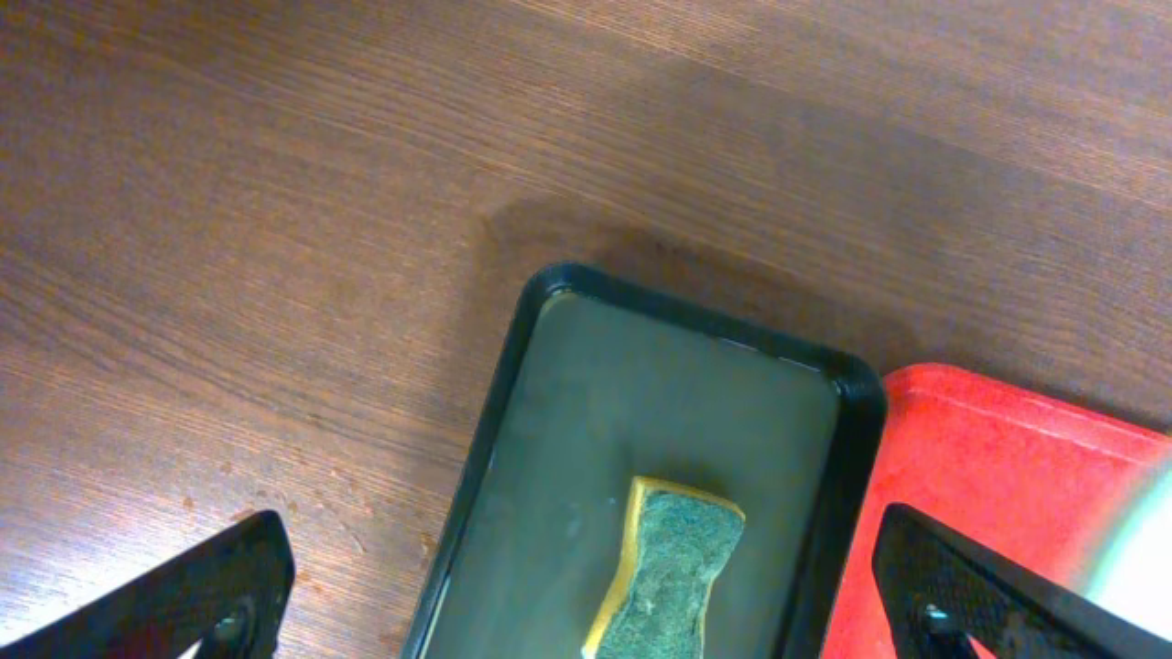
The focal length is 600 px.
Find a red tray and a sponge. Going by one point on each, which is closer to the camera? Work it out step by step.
Red tray: pixel (1022, 467), depth ≈ 33.0 cm
Sponge: pixel (685, 524), depth ≈ 29.3 cm
Depths: 29.3 < 33.0
Closer: sponge
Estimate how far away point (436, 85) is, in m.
0.347
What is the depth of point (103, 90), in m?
0.339
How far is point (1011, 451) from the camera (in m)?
0.330
